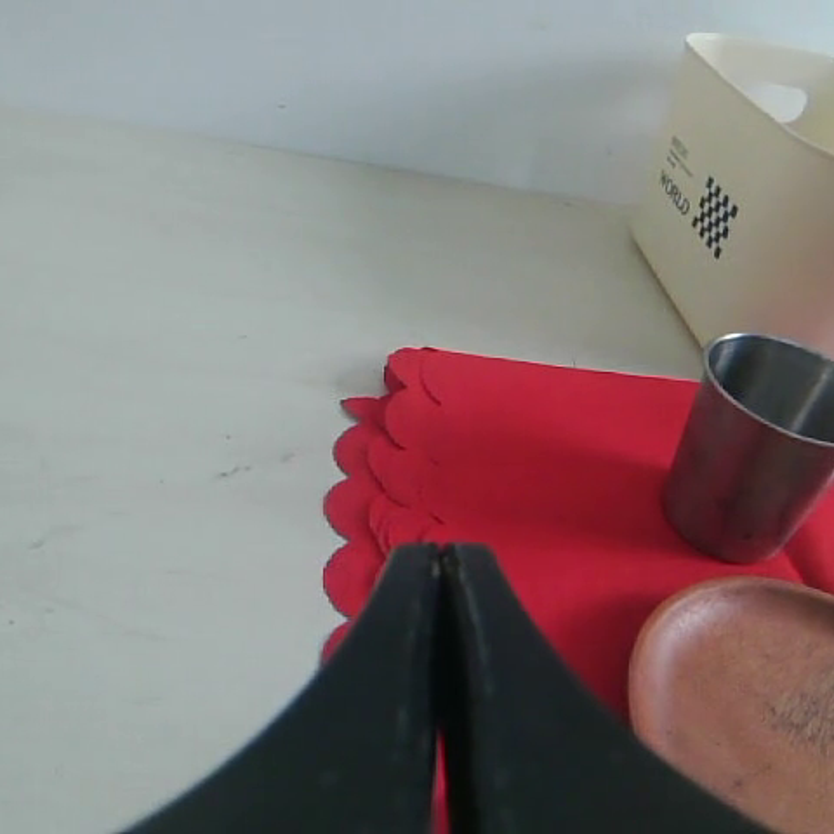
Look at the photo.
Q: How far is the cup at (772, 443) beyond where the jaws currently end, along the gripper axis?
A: 7.8 in
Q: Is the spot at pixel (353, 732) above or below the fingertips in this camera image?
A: below
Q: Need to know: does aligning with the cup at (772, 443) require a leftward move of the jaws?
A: nope
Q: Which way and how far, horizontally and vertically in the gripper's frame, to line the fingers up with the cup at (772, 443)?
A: right: 5.0 in and down: 2.6 in
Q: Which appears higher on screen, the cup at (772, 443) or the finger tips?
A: the cup at (772, 443)
